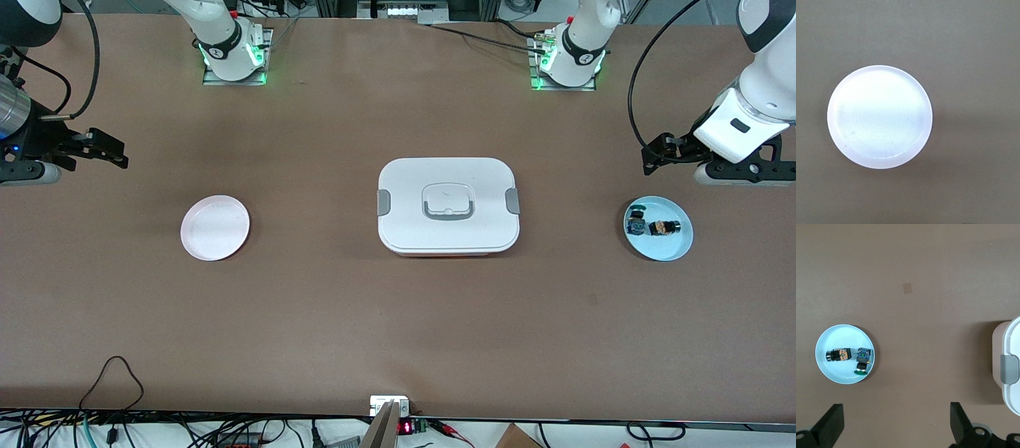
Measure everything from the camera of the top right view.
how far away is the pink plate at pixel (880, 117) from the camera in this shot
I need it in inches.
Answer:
Around 21.4 inches.
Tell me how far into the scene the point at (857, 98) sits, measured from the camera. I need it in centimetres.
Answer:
Close to 53.8 centimetres.
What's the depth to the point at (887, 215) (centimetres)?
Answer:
Close to 57.4 centimetres.
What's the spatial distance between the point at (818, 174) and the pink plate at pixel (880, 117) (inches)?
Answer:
Best guess: 6.4 inches.
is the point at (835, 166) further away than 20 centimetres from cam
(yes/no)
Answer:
Yes.
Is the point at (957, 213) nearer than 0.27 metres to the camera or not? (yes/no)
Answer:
No.
